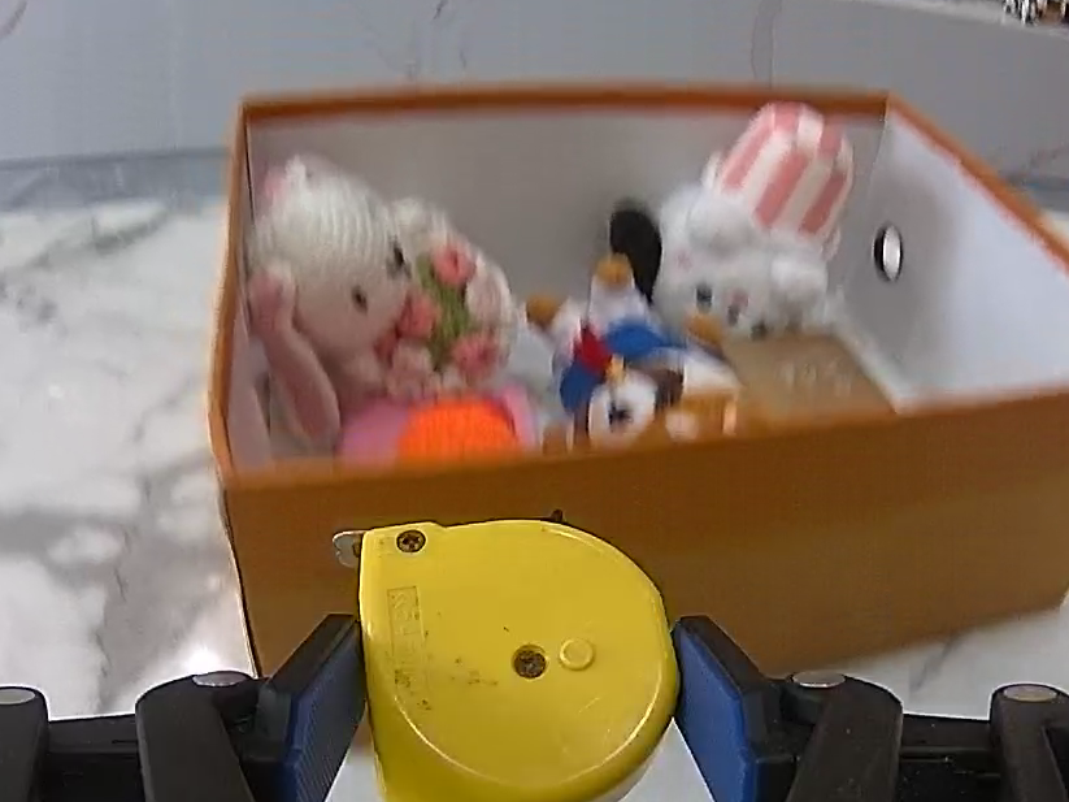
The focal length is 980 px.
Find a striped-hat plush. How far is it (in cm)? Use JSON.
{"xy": [761, 242], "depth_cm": 35.7}
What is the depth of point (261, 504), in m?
0.194
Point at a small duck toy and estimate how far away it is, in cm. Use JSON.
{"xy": [625, 352], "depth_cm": 33.5}
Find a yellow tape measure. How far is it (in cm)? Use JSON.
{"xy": [515, 684], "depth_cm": 12.2}
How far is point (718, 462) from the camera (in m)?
0.214
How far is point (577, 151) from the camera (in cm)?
37.7
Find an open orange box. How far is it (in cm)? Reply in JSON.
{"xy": [690, 528], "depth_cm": 22.6}
